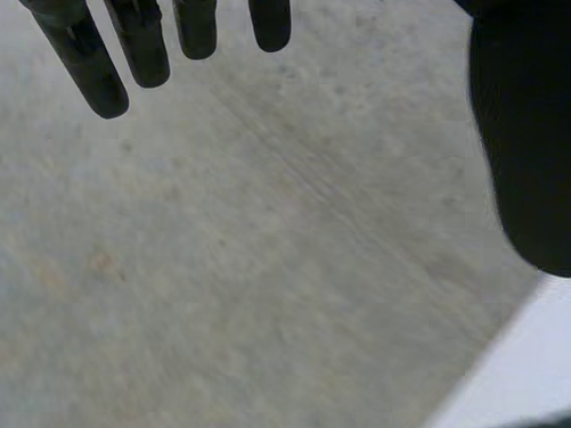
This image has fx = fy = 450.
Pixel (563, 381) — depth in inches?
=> The depth is 16.4 inches.
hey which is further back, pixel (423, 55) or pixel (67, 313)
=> I'd go with pixel (423, 55).
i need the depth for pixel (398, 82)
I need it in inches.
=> Estimated at 23.1 inches.
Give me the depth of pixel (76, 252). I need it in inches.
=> That's 20.2 inches.
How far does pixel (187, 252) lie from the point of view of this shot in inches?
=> Depth: 20.6 inches.
